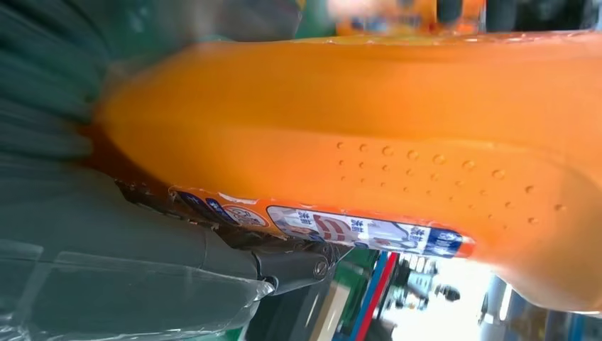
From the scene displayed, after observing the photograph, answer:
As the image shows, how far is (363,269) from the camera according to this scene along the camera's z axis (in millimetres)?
2748

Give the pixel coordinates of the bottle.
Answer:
(397, 143)
